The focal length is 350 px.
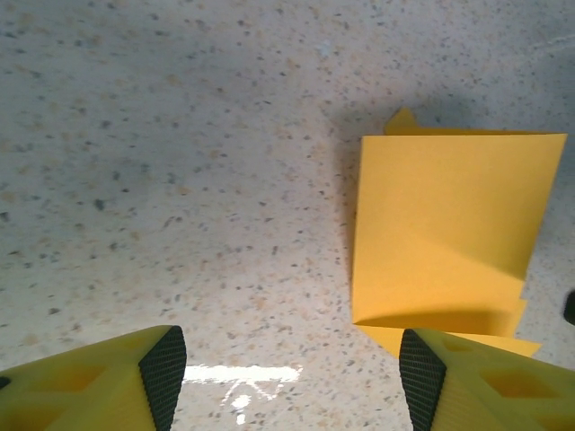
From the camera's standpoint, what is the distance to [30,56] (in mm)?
114

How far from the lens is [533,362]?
0.069 m

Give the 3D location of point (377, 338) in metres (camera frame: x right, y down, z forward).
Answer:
(0.049, 0.067, 0.189)

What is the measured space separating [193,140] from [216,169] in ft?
0.048

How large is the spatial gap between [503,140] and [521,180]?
0.020m

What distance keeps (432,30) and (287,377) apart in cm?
19.9

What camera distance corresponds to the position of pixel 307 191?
0.539 ft

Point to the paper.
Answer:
[449,233]

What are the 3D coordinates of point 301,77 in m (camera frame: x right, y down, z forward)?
(0.006, -0.062, 0.158)

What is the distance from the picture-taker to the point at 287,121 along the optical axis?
0.157 metres

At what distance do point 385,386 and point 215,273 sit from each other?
0.123m

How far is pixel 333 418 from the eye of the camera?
181 millimetres

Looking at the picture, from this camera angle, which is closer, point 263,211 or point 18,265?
point 18,265

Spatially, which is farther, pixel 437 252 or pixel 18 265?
pixel 437 252

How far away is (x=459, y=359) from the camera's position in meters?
0.071

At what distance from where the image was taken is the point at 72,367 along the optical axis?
0.230 feet

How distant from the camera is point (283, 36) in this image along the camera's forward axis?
0.502ft

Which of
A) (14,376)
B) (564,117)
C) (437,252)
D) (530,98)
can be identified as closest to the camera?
(14,376)
